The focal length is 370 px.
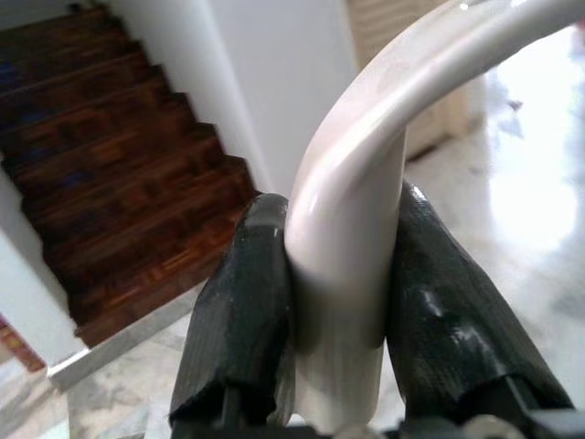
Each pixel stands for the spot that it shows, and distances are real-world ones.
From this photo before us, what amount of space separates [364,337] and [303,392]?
0.02 metres

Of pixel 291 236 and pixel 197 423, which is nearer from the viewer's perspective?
pixel 291 236

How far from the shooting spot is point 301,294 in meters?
0.07

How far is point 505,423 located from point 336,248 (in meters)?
0.06

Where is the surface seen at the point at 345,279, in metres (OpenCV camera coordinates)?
(0.009, 0.011, 0.064)

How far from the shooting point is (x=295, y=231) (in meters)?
0.06

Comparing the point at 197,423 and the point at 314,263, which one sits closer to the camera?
the point at 314,263

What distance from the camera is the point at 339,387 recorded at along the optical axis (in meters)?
0.08

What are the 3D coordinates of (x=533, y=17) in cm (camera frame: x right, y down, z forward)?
(5.3, -4.3, 8.1)

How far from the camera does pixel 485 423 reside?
0.08m

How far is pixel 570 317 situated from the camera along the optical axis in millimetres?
906

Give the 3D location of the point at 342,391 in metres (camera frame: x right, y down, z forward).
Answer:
(0.011, 0.040, 0.083)

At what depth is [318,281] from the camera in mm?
65

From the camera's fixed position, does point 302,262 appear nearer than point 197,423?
Yes

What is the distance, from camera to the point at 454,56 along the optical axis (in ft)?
0.28

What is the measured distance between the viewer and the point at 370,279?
0.06 m

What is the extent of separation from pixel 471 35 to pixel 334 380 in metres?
0.08

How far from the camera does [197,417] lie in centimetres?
8.8

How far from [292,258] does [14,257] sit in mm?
1253
